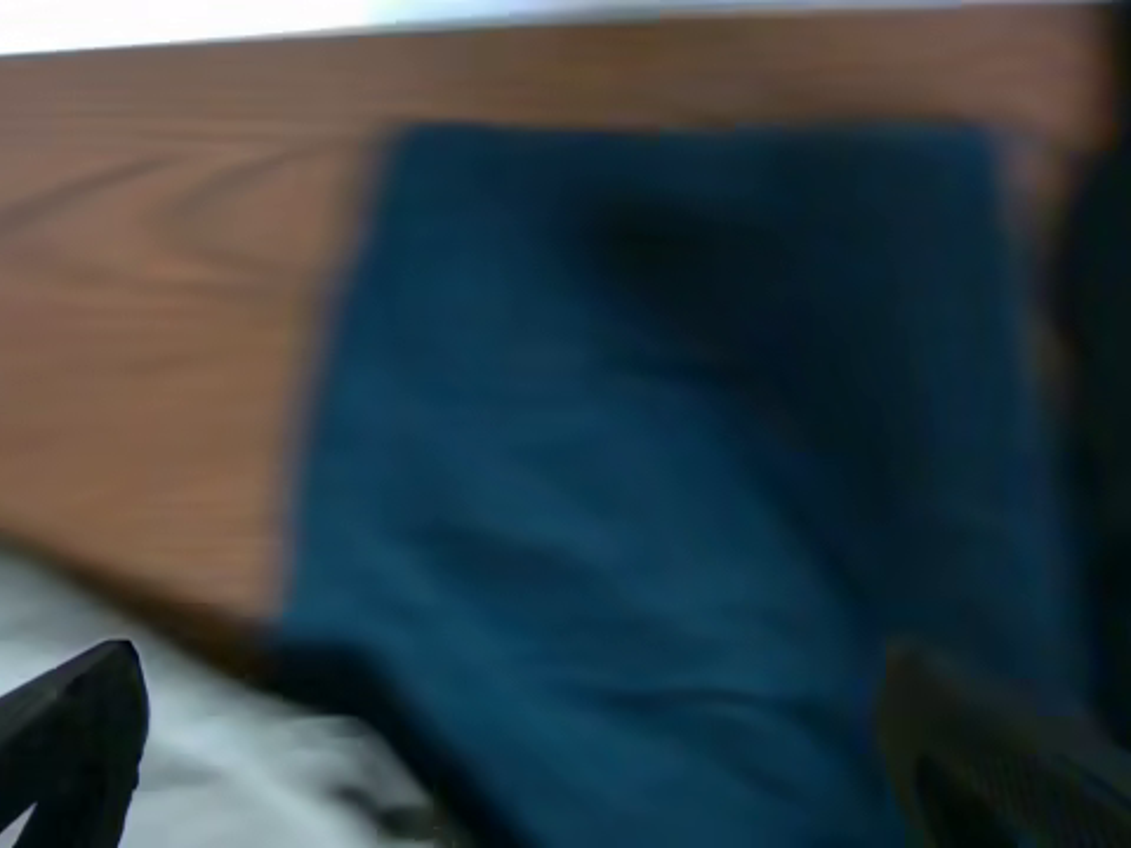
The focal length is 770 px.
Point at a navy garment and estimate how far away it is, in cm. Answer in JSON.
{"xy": [679, 460], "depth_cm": 34.1}
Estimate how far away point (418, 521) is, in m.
0.341
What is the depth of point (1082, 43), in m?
0.369
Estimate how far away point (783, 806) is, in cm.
30.8
